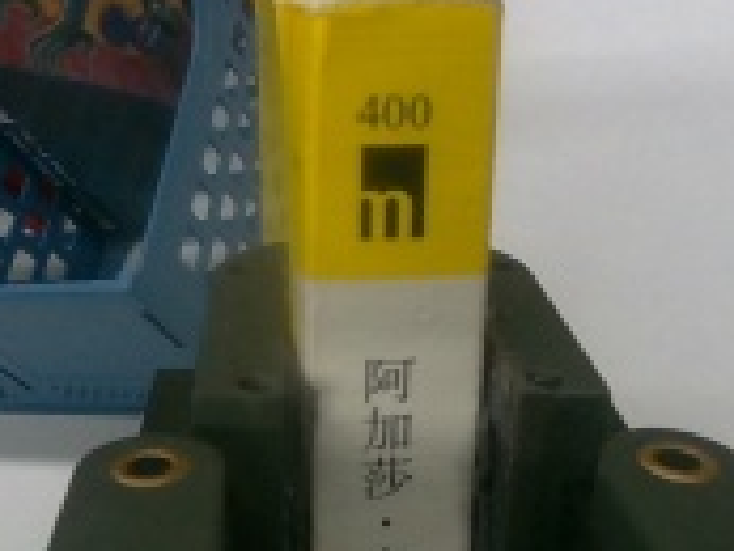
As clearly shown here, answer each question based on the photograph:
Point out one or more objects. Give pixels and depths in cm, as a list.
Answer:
- blue file rack (23, 256): 34.1 cm

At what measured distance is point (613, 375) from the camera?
300 millimetres

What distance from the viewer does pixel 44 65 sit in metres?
0.317

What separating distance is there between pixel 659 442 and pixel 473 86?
1.29 inches

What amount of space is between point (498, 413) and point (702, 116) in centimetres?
28.2

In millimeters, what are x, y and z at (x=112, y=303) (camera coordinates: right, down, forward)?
(-73, 8, 258)

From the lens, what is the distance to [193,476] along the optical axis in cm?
6.9

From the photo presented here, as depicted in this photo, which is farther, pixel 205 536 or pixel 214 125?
pixel 214 125

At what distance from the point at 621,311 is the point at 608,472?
243mm

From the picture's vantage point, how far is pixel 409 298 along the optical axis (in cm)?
8.2

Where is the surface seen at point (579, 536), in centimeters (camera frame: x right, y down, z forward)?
(1.8, 2.2, 8.1)

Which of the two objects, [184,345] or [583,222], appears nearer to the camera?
[184,345]

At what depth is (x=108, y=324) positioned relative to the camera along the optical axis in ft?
0.893

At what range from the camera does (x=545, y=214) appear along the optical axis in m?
0.334

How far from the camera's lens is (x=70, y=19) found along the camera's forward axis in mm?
326

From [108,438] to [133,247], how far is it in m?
0.079

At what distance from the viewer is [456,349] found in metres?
0.083

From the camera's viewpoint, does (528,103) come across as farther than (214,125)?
Yes
